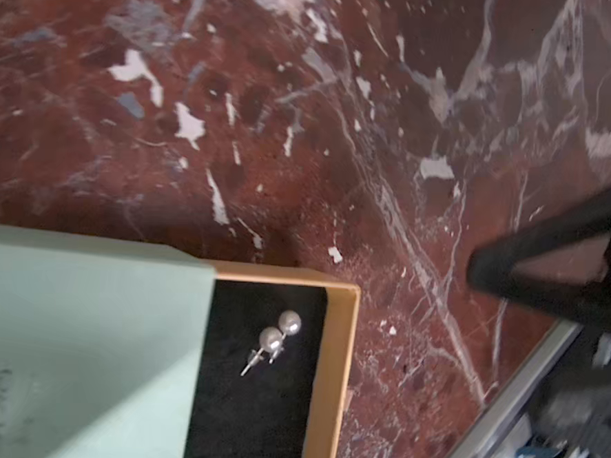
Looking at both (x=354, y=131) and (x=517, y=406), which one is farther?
(x=517, y=406)

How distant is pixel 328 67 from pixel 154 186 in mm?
85

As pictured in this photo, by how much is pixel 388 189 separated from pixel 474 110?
72 millimetres

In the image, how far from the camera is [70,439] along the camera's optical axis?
105mm

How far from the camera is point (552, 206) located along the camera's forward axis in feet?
1.04

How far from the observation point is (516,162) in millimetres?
282

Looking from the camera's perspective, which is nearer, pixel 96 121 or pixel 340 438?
pixel 96 121

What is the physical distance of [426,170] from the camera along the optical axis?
0.23 meters

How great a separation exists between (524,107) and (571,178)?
0.08m

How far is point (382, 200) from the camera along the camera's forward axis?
215mm

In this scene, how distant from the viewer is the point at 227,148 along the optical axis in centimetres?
16.3

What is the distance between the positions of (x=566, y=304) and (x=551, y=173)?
0.16 m

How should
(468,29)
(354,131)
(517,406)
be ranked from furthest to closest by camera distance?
(517,406) → (468,29) → (354,131)

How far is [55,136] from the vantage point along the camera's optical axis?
12.8cm

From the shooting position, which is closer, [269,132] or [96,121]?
[96,121]

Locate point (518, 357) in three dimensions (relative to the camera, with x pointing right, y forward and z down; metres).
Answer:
(0.138, 0.312, 0.079)

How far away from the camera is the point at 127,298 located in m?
0.11

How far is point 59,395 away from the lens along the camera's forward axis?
10.3cm

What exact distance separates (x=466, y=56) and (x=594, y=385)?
0.17 metres

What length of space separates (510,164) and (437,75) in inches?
3.21

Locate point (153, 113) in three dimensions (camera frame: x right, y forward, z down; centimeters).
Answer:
(-4.8, 14.5, -3.4)

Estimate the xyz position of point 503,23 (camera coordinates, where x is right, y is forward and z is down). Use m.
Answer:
(0.104, 0.258, -0.102)

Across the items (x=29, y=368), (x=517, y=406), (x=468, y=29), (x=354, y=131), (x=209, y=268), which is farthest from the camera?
(x=517, y=406)
